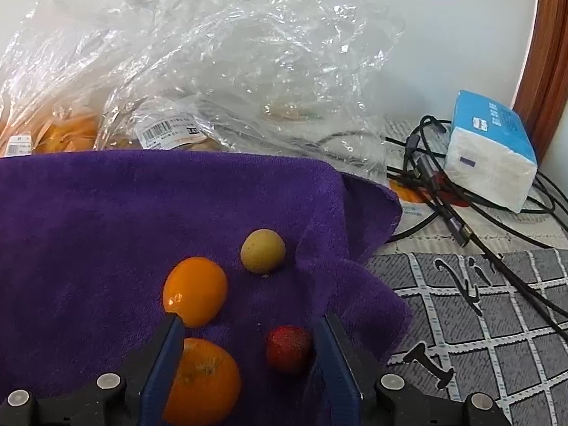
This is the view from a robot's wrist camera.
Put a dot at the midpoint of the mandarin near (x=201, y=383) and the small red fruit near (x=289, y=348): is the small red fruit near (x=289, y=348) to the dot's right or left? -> right
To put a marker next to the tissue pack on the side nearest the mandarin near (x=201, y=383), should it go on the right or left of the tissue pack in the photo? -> left
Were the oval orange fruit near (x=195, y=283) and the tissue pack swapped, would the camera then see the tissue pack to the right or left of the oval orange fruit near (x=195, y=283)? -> left
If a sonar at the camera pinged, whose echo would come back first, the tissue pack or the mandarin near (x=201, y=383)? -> the mandarin
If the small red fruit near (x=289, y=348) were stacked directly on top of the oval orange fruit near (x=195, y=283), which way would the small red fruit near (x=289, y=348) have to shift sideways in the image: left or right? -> left
